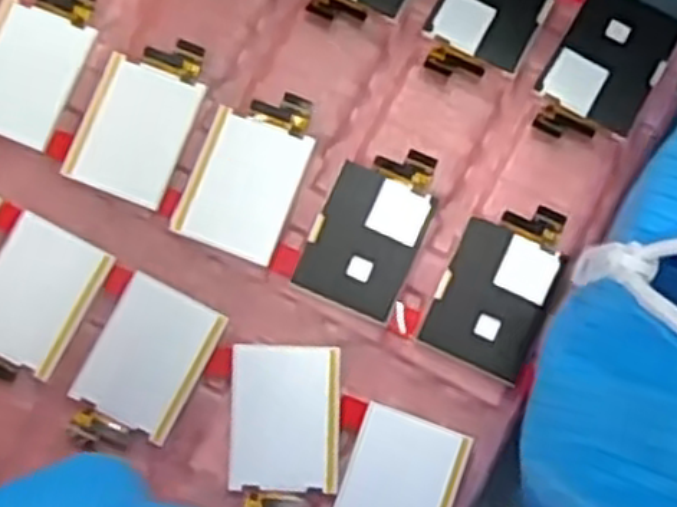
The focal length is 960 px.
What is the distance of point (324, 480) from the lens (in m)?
0.305

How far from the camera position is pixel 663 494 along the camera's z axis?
23.5 cm

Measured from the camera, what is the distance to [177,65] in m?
0.327

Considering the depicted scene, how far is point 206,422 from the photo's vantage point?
0.308 m

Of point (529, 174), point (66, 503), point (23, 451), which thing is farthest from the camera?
point (529, 174)

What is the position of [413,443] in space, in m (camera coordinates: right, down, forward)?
(0.024, 0.061, 0.308)

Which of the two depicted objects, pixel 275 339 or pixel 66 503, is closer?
pixel 66 503

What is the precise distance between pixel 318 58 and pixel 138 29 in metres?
0.064

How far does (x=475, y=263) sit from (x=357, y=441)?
0.070 meters

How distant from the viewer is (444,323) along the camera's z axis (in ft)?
1.034

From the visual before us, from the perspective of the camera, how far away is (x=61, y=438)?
30.0 centimetres

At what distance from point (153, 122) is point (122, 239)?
0.041 meters

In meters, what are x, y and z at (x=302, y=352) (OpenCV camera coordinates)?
(-0.012, 0.032, 0.313)

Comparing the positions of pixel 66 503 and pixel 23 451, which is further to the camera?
pixel 23 451

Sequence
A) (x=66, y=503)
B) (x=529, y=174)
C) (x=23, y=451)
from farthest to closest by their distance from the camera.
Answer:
1. (x=529, y=174)
2. (x=23, y=451)
3. (x=66, y=503)

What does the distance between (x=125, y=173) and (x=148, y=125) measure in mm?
18

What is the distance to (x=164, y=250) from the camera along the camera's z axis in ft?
1.047

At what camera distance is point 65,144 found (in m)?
0.322

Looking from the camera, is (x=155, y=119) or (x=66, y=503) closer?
(x=66, y=503)

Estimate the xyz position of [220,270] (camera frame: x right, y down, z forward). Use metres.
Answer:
(-0.040, 0.006, 0.321)

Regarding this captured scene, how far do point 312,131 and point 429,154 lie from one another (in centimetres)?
4.1

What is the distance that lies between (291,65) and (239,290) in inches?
3.18

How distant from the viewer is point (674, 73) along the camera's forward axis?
0.340m
